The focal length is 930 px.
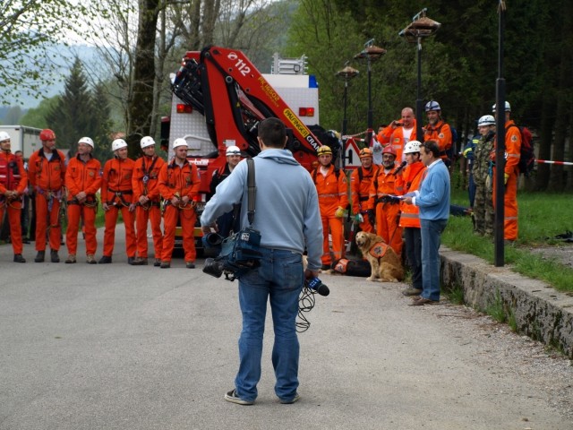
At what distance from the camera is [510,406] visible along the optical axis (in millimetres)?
6547

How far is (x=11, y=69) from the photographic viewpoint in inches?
920

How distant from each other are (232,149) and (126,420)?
8.99 metres

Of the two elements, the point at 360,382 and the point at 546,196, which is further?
the point at 546,196

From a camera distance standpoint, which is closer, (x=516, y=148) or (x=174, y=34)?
(x=516, y=148)

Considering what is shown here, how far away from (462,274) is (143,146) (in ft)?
21.2

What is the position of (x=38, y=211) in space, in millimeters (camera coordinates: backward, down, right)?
(-15914, -53, -4237)

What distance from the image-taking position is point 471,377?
743 cm

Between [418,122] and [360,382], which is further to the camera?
[418,122]

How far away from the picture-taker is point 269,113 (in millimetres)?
16562

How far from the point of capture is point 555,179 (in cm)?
3700

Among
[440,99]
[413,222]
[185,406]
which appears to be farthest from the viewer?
[440,99]

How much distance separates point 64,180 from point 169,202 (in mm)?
2126

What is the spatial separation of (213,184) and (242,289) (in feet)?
27.3

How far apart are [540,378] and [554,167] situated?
3109cm

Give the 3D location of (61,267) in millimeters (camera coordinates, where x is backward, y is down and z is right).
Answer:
(-14922, 838, -3601)

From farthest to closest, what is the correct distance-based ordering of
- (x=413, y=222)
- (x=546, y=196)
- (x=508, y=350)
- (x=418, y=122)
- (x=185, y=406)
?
(x=546, y=196)
(x=418, y=122)
(x=413, y=222)
(x=508, y=350)
(x=185, y=406)

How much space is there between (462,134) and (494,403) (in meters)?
36.7

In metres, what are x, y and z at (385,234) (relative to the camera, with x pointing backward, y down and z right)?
(-14.88, 0.31, 1.58)

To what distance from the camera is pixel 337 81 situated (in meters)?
32.2

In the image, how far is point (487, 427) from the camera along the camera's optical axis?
5.98m

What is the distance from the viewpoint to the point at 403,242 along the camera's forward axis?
1477 cm

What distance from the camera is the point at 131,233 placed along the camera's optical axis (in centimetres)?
1571
